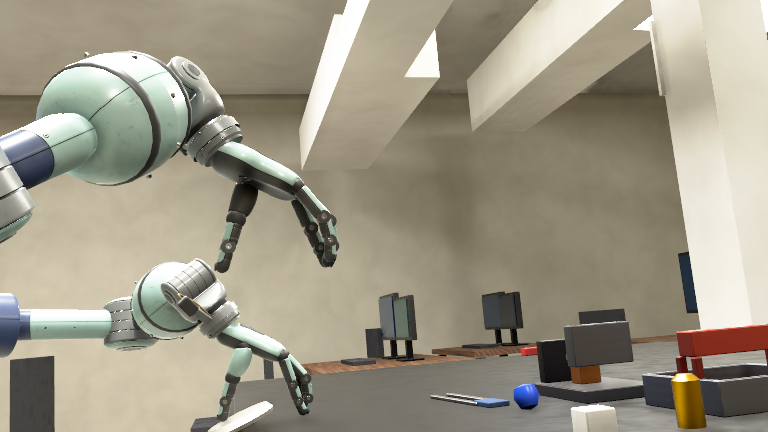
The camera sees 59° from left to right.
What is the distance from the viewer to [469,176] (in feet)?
21.465

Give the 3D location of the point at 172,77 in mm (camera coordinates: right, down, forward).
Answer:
(-208, -137, 670)

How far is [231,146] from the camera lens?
74.7 centimetres

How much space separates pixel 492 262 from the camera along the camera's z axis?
21.127 ft

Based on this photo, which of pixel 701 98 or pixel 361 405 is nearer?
pixel 361 405

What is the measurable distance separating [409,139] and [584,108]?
1899 millimetres

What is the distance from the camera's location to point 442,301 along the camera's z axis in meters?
6.270

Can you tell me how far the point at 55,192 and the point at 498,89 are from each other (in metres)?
3.757

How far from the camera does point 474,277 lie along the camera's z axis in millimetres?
6376

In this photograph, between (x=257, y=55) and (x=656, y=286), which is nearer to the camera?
(x=257, y=55)

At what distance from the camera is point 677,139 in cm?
295.5

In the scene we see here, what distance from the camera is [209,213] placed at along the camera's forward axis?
5962mm

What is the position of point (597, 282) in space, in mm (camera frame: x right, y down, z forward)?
(2084, 649, 6633)

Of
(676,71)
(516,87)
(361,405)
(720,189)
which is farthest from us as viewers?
(516,87)

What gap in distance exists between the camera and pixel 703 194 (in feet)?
9.214

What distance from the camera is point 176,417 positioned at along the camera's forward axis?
5617mm

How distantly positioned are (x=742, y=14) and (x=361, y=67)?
1716 millimetres

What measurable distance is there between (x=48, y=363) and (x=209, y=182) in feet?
10.668

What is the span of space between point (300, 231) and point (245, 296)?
0.748 metres

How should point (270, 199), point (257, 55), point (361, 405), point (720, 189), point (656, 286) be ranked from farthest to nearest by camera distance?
point (656, 286) > point (270, 199) > point (257, 55) > point (720, 189) > point (361, 405)

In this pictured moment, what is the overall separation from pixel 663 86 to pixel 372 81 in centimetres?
145.1

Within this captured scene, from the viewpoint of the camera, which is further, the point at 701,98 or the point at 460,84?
the point at 460,84

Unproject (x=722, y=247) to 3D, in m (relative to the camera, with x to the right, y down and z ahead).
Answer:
(1.351, 0.126, 2.713)
